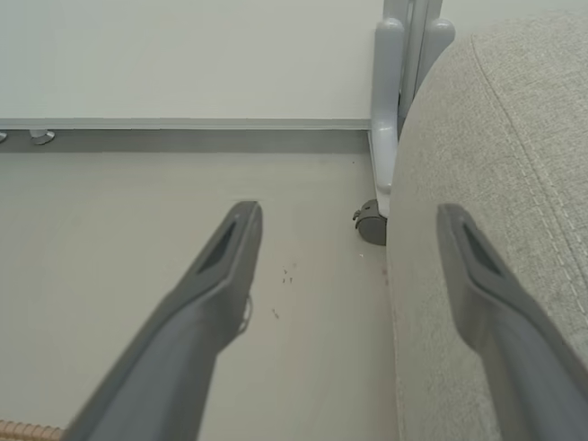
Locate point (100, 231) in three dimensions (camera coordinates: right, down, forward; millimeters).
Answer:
(-272, 14, 646)

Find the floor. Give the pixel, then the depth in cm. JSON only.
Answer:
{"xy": [28, 261], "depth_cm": 61.4}

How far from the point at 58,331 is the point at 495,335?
1.852 ft

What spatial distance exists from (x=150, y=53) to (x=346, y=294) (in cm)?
43.3

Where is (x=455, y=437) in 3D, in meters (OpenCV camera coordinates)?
(0.068, 0.091, 0.188)

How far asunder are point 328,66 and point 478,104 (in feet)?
1.324

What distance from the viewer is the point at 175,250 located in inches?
24.08

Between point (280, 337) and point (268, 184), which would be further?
point (268, 184)

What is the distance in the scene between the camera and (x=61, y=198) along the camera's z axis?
0.701m

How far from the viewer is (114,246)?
624mm

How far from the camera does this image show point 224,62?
0.628 metres

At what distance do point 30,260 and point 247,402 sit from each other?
363mm

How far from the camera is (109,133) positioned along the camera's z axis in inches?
32.18

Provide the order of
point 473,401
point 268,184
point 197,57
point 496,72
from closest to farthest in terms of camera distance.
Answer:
point 473,401
point 496,72
point 197,57
point 268,184

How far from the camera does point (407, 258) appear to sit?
304 mm

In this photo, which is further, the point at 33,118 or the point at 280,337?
the point at 33,118

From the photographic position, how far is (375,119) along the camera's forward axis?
649 millimetres

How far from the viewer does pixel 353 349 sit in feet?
1.620
